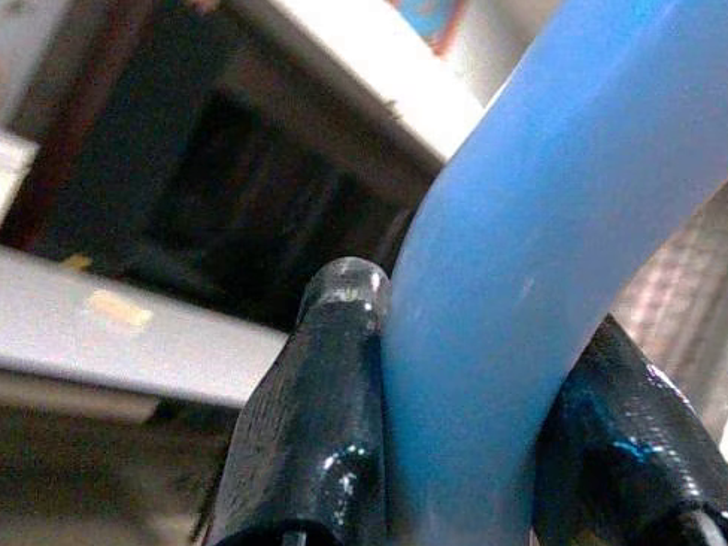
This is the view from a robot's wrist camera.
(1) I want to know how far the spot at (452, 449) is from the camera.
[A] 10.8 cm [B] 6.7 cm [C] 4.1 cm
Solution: B
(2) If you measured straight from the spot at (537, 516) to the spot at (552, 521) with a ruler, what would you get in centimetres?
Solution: 0.4 cm
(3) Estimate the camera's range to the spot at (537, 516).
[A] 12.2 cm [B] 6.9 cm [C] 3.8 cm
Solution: B
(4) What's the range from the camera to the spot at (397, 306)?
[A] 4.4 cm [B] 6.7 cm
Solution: B
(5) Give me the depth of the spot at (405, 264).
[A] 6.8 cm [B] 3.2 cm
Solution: A
